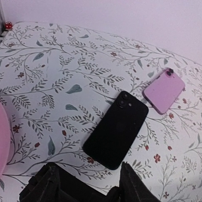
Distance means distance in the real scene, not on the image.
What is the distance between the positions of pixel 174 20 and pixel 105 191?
1.422 feet

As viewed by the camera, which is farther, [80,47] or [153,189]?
[80,47]

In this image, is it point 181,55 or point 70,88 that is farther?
point 181,55

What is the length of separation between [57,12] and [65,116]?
0.283 m

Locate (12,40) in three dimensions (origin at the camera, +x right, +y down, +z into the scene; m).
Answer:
(-0.225, -0.157, 0.297)

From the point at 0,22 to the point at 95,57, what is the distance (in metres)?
0.320

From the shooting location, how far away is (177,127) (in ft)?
0.961

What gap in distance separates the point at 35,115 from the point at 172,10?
1.339 feet

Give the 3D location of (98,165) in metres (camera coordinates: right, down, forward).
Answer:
(-0.002, 0.106, 0.221)

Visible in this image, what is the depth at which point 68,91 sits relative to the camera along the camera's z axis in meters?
0.269

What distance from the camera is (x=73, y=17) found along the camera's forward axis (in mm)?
342

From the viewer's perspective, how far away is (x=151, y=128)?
0.901 ft

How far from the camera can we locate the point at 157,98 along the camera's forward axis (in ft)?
0.999

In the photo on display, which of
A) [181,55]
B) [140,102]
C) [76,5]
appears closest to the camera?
[140,102]

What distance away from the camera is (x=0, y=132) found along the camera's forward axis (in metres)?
0.185

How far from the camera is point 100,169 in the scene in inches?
8.60

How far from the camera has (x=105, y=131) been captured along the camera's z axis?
0.801ft
